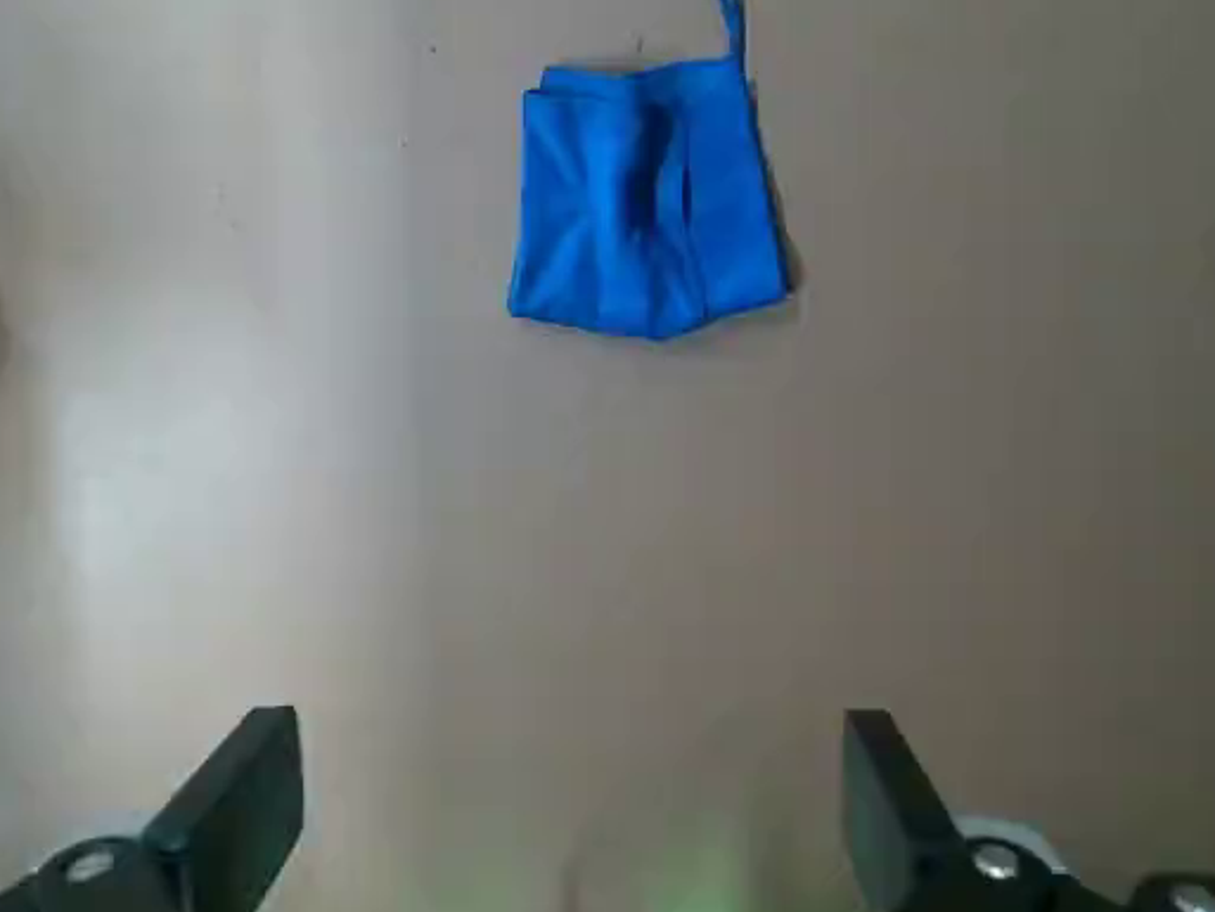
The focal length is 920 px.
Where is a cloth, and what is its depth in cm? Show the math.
Location: (650, 228)
Endpoints: (521, 183), (758, 146)
Span in the image = sqrt((758 - 521)**2 + (183 - 146)**2) = 240 px
Actual span ~ 13.8 cm
Distance from the camera = focal length * actual span / span in the image = 920 * 13.8 / 240 = 52.9 cm
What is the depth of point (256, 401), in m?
0.572
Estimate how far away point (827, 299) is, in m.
0.557
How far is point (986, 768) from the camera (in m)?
0.639
